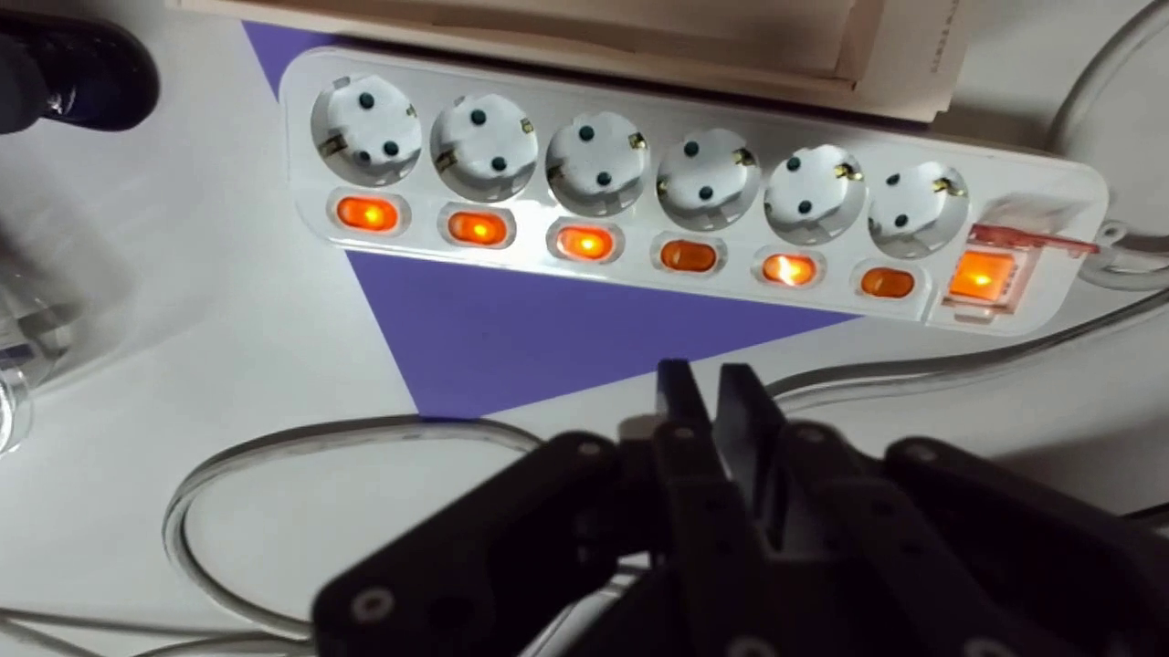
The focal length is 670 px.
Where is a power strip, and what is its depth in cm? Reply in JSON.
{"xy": [464, 165], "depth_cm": 26.4}
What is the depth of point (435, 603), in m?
0.085
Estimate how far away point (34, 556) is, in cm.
36.7
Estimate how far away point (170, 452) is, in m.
0.343
